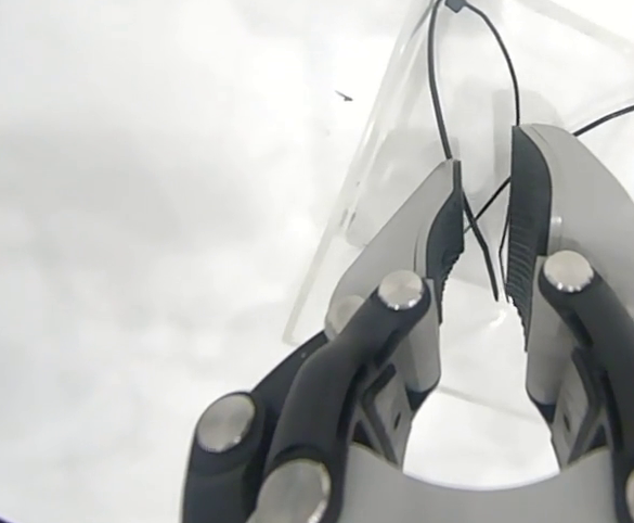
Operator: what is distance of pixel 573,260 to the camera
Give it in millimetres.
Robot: Approximately 81 mm.
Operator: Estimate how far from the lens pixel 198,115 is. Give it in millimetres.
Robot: About 149 mm.
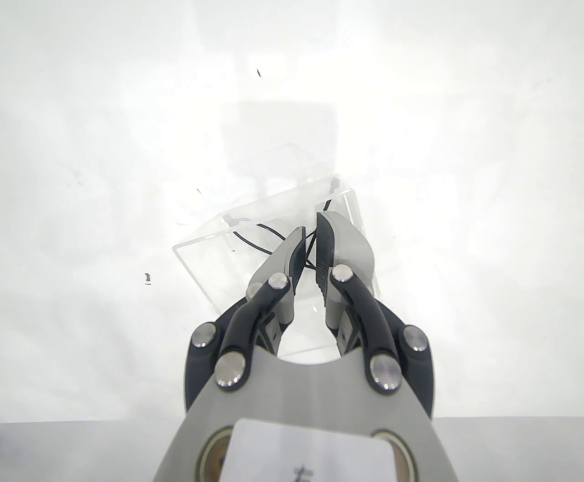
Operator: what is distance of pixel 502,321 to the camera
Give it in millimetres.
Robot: Approximately 175 mm.
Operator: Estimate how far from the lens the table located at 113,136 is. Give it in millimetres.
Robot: About 121 mm.
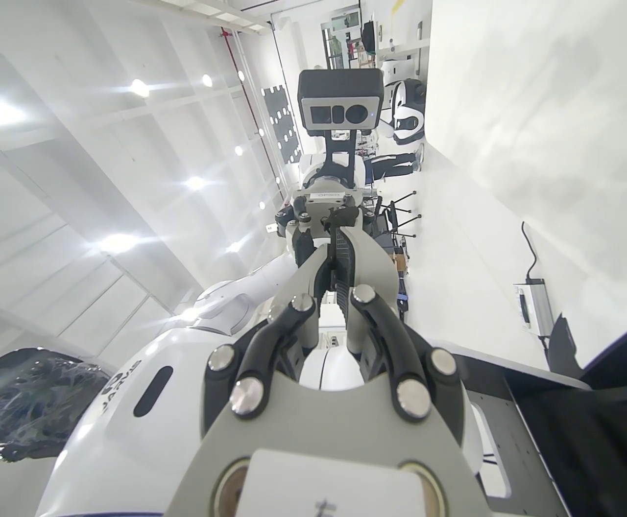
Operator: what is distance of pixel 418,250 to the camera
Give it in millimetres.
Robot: Approximately 3562 mm.
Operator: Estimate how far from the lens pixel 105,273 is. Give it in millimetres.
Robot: About 3818 mm.
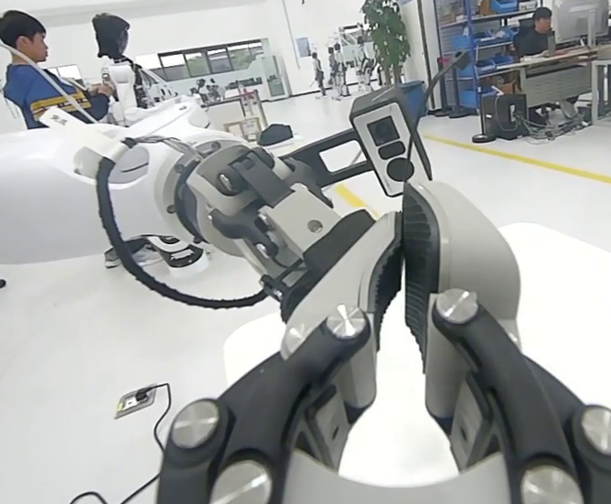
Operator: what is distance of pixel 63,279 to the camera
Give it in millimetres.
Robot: Approximately 3227 mm.
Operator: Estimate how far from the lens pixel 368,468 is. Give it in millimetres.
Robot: About 396 mm.
